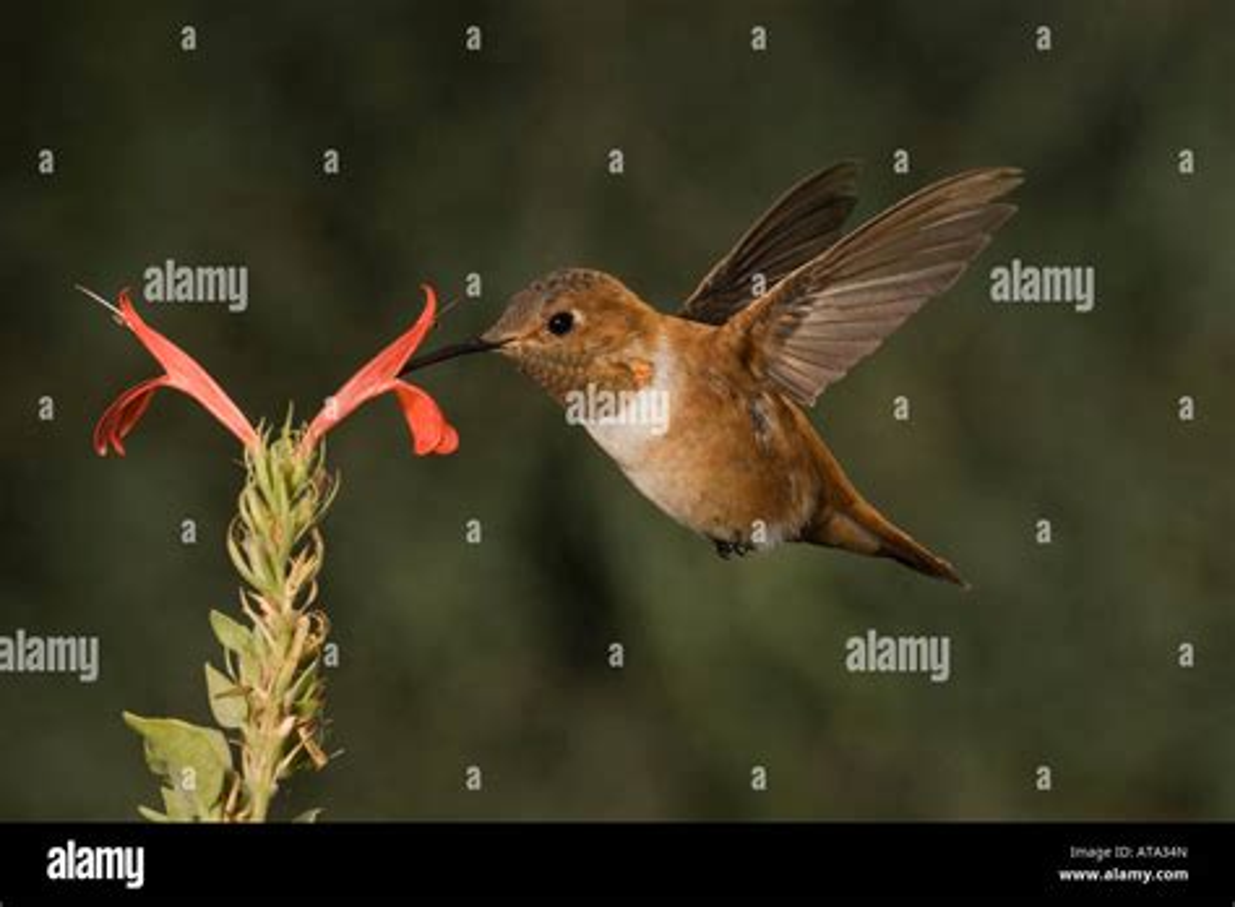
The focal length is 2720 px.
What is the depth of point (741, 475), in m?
0.392
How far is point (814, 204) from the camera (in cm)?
44.2
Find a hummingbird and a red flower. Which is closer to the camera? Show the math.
Hummingbird: at (751, 360), depth ~ 40.4 cm
Red flower: at (389, 384), depth ~ 30.5 cm
Comparison: 30.5 < 40.4
Answer: red flower
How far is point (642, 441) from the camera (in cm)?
37.8
